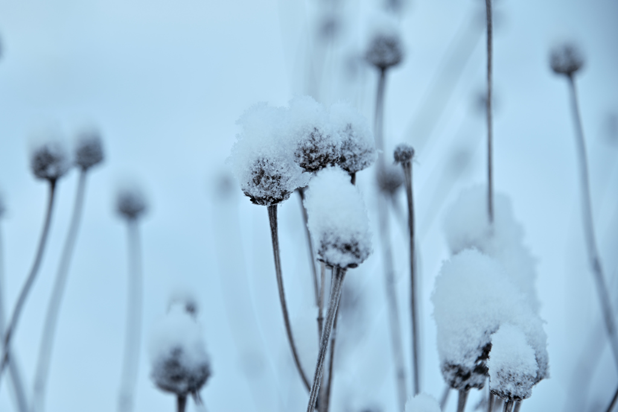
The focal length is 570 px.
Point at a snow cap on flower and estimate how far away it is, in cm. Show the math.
Position in the image: (338, 219)
Edges: (324, 169), (350, 266)
Size in the image = √((350 - 324)² + (266 - 169)²) = 100 px
Physical size ≈ 2.4 cm
Distance = focal length × physical size / size in the image = 570 × 2.4 / 100 = 13.7 cm
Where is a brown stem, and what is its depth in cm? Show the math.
Position in the image: (283, 293)
Edges: (268, 206), (307, 389)
Size in the image = √((307 - 268)² + (389 - 206)²) = 187 px
Physical size ≈ 5.4 cm
Distance = focal length × physical size / size in the image = 570 × 5.4 / 187 = 16.5 cm
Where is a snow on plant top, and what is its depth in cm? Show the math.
Position in the image: (478, 316)
Edges: (471, 249), (482, 386)
Size in the image = √((482 - 471)² + (386 - 249)²) = 137 px
Physical size ≈ 3.9 cm
Distance = focal length × physical size / size in the image = 570 × 3.9 / 137 = 16.2 cm
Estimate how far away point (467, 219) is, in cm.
20.7
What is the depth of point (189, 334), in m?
0.18
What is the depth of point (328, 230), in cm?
13.4
